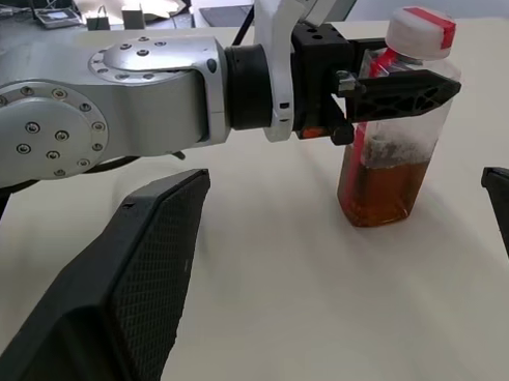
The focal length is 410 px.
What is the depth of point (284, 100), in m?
0.23
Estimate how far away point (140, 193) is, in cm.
8.3
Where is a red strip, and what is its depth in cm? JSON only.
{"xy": [448, 26], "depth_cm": 22.0}
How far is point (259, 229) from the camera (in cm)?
30.7
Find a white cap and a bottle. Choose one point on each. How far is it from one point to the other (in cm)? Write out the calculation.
White cap: pixel (420, 33), depth ≈ 21.9 cm
Bottle: pixel (388, 158), depth ≈ 27.5 cm
Difference across the image ≈ 7.0 cm
Depth difference = 27.5 − 21.9 = 5.6 cm
Total distance = √(difference across the image² + depth difference²) = √(7.0² + 5.6²) = 9.0 cm
